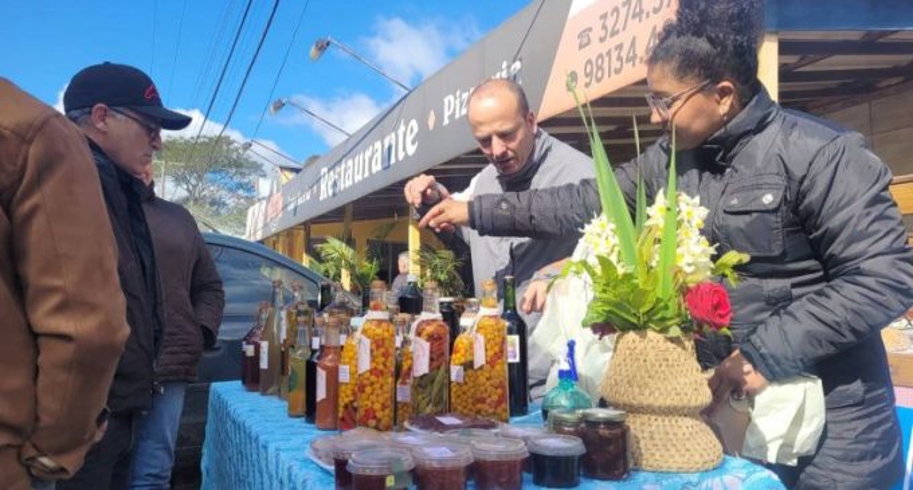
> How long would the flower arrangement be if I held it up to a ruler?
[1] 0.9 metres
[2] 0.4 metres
2
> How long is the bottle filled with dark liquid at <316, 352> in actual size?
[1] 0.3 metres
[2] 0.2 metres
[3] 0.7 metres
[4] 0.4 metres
1
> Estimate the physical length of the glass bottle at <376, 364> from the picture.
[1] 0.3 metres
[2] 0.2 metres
1
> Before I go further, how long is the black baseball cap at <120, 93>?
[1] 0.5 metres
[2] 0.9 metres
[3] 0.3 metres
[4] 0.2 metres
3
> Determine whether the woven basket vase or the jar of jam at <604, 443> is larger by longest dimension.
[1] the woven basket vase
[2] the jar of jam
1
